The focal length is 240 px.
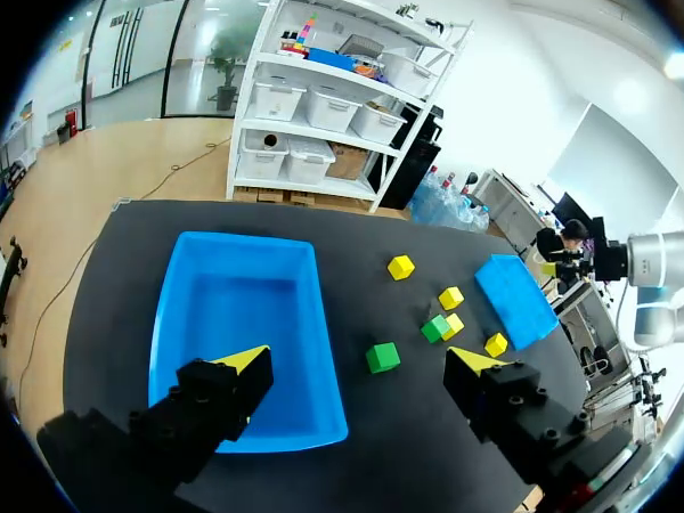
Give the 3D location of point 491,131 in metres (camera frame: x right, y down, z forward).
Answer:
(1.619, -1.400, 2.003)

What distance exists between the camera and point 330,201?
183.9cm

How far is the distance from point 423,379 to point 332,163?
5.176 feet

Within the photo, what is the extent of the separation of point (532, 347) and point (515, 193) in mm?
2387

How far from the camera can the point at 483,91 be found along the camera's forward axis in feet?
5.45

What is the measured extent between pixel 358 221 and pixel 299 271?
0.21m

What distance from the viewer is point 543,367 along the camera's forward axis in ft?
1.26

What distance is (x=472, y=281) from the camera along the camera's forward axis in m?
0.51

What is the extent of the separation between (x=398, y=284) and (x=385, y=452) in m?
0.27

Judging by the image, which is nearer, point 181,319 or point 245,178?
point 181,319

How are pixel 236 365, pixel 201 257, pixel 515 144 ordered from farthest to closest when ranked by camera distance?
pixel 515 144, pixel 201 257, pixel 236 365

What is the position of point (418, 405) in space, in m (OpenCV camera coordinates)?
(0.100, 0.200, 0.265)

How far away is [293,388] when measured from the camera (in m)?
0.24

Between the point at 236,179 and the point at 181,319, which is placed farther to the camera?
the point at 236,179

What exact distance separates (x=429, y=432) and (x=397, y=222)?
17.24 inches

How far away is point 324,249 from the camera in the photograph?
0.40 m

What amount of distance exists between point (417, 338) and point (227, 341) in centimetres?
27.2

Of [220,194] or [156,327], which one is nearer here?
[156,327]

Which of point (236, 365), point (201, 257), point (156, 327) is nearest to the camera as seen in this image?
point (236, 365)

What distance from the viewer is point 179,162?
150.4cm

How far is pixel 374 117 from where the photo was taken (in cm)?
130.3

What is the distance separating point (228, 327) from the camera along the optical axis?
0.848ft

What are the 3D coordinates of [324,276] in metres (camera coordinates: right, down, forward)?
(-0.027, 0.030, 0.364)
